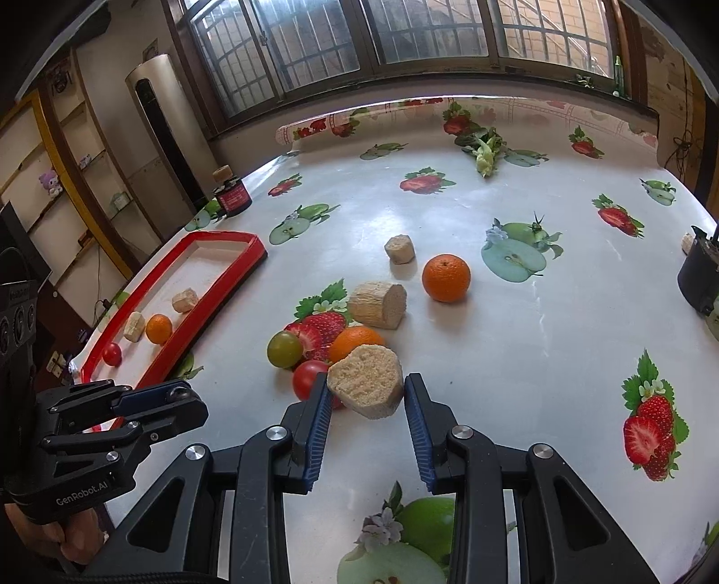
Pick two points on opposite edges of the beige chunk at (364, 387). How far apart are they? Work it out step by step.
Actual size: about 2.9 cm
Edge pixels: (346, 405), (396, 356)
Size in the image = sqrt((396 - 346)^2 + (405 - 356)^2) = 70 px
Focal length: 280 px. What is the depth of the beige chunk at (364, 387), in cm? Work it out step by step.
Distance from the camera = focal length * actual size / size in the image = 280 * 2.9 / 70 = 11.6 cm
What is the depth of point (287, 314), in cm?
23.7
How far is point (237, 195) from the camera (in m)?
0.424
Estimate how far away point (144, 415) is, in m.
0.106
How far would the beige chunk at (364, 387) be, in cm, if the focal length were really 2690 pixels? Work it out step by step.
Distance from the camera = focal length * actual size / size in the image = 2690 * 2.9 / 70 = 111.4 cm
